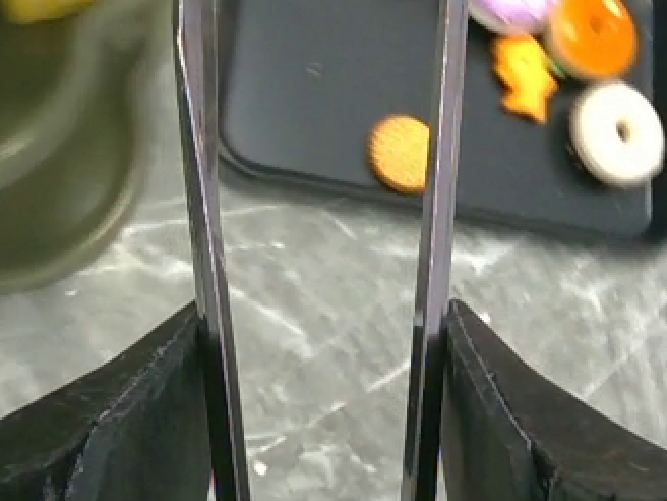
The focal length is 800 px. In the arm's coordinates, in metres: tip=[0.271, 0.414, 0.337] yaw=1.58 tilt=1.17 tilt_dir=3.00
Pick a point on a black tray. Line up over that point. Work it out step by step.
Black tray: at (326, 37)
Spot straight below the gripper: (162, 392)
Offset right in the picture ≈ 0.089 m
Offset up in the picture ≈ 0.225 m
Picture right, in the arm's axes = (cos(yaw), sin(yaw)) = (cos(1.58), sin(1.58)) = (-0.009, 1.000)
Picture up, in the arm's axes = (-sin(yaw), cos(yaw)) = (-1.000, -0.009)
Move = offset right × picture right + offset up × picture up = 0.089 × (-0.009, 1.000) + 0.225 × (-1.000, -0.009) = (-0.226, 0.087) m
New position = tip + move = (0.271, 0.414) + (-0.226, 0.087) = (0.045, 0.501) m
Length of the move = √((-0.226)² + 0.087²) = 0.242 m
Lined up already (within 0.02 m)? 0.242 ≥ 0.02, so no
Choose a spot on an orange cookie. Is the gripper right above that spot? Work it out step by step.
Orange cookie: at (397, 139)
Spot straight below the gripper: (162, 392)
Offset right in the picture ≈ 0.134 m
Offset up in the picture ≈ 0.159 m
Picture right, in the arm's axes = (cos(yaw), sin(yaw)) = (cos(1.58), sin(1.58)) = (-0.009, 1.000)
Picture up, in the arm's axes = (-sin(yaw), cos(yaw)) = (-1.000, -0.009)
Move = offset right × picture right + offset up × picture up = 0.134 × (-0.009, 1.000) + 0.159 × (-1.000, -0.009) = (-0.160, 0.133) m
New position = tip + move = (0.271, 0.414) + (-0.160, 0.133) = (0.111, 0.547) m
Length of the move = √((-0.160)² + 0.133²) = 0.208 m
Lined up (within 0.02 m)? 0.208 ≥ 0.02, so no
